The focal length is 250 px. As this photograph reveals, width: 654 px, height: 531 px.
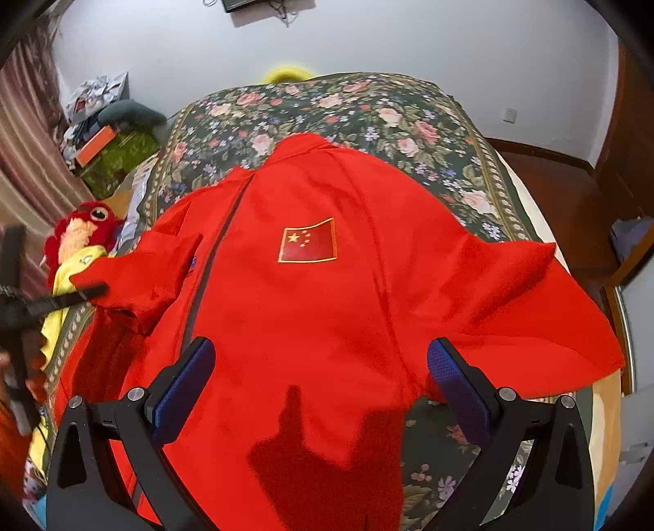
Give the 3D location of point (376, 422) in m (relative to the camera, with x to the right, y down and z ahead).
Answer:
(0.038, 0.102, 0.142)

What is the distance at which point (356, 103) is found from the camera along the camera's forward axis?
1.308 feet

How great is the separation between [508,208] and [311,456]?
384 mm

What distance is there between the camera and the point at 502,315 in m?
0.173

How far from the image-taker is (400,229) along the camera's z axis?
23.0 cm

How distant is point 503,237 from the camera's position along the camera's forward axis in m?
0.250

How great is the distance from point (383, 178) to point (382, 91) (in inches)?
11.26

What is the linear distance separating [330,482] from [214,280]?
208 mm

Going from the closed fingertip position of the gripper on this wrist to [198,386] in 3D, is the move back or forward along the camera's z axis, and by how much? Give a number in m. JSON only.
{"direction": "back", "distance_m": 0.044}

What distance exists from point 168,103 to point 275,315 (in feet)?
5.478

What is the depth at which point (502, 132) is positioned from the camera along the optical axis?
1032mm

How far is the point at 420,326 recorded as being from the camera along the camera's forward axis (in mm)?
184

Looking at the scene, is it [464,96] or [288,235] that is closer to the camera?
[288,235]

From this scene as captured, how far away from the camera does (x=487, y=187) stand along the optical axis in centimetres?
30.9

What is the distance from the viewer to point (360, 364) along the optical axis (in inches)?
6.65

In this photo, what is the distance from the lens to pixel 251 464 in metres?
0.132

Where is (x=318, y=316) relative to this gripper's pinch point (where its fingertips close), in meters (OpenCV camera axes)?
(-0.002, 0.000, 0.066)

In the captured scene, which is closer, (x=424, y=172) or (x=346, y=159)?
(x=346, y=159)

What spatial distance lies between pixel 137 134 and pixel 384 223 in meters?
1.706

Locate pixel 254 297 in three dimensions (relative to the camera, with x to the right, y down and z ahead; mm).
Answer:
(-59, 25, 218)

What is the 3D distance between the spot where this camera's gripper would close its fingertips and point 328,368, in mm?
55

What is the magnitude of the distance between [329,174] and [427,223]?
0.388 ft

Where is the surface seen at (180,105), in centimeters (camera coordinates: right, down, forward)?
(-85.8, -101.4, 111.8)

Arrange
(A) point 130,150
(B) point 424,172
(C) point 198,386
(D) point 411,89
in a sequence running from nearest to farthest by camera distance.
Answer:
(C) point 198,386 < (B) point 424,172 < (D) point 411,89 < (A) point 130,150

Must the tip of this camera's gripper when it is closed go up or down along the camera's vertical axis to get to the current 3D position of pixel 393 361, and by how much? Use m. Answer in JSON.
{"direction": "down", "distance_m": 0.029}

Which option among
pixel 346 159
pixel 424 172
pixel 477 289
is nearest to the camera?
pixel 477 289
